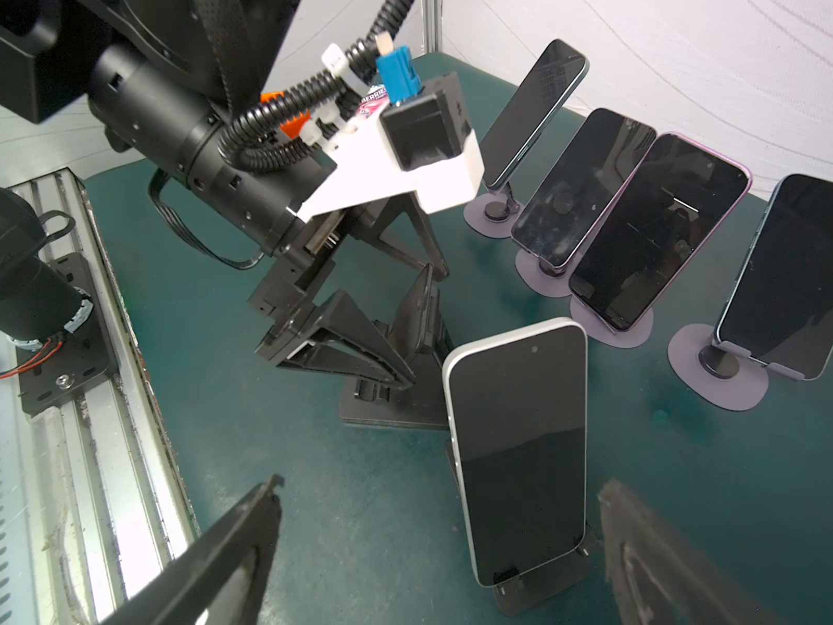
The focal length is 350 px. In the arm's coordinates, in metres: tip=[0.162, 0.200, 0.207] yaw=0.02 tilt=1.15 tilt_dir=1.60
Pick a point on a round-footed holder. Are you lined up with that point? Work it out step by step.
Round-footed holder: pixel (736, 394)
Going straight down, the gripper lands at: (439, 568)
Offset right in the picture ≈ 0.269 m
Offset up in the picture ≈ 0.119 m
Picture right, in the arm's axes = (cos(yaw), sin(yaw)) = (cos(0.02), sin(0.02)) = (1.000, 0.020)
Picture up, in the arm's axes = (-sin(yaw), cos(yaw)) = (-0.020, 1.000)
Move = offset right * picture right + offset up * picture up = 0.269 * (1.000, 0.020) + 0.119 * (-0.020, 1.000) = (0.267, 0.124) m
Goal = tip + move = (0.162, 0.200) + (0.267, 0.124) = (0.429, 0.324) m
Length of the move = sqrt(0.267^2 + 0.124^2) = 0.294 m
Lined up (within 0.02 m)? 0.294 >= 0.02, so no
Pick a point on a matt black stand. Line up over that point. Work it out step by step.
Matt black stand: pixel (524, 591)
Going straight down, the gripper lands at: (439, 568)
Offset right in the picture ≈ 0.058 m
Offset up in the picture ≈ -0.013 m
Picture right, in the arm's axes = (cos(yaw), sin(yaw)) = (cos(0.02), sin(0.02)) = (1.000, 0.020)
Picture up, in the arm's axes = (-sin(yaw), cos(yaw)) = (-0.020, 1.000)
Move = offset right * picture right + offset up * picture up = 0.058 * (1.000, 0.020) + (-0.013) * (-0.020, 1.000) = (0.058, -0.012) m
Goal = tip + move = (0.162, 0.200) + (0.058, -0.012) = (0.220, 0.188) m
Length of the move = sqrt(0.058^2 + (-0.012)^2) = 0.059 m
Lined up to begin with (within 0.02 m)? 0.059 >= 0.02, so no
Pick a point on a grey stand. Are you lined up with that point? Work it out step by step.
Grey stand: pixel (493, 209)
Going straight down, the gripper lands at: (439, 568)
Offset right in the picture ≈ 0.074 m
Offset up in the picture ≈ 0.364 m
Picture right, in the arm's axes = (cos(yaw), sin(yaw)) = (cos(0.02), sin(0.02)) = (1.000, 0.020)
Picture up, in the arm's axes = (-sin(yaw), cos(yaw)) = (-0.020, 1.000)
Move = offset right * picture right + offset up * picture up = 0.074 * (1.000, 0.020) + 0.364 * (-0.020, 1.000) = (0.067, 0.365) m
Goal = tip + move = (0.162, 0.200) + (0.067, 0.365) = (0.229, 0.565) m
Length of the move = sqrt(0.067^2 + 0.365^2) = 0.371 m
Lined up (within 0.02 m)? 0.371 >= 0.02, so no
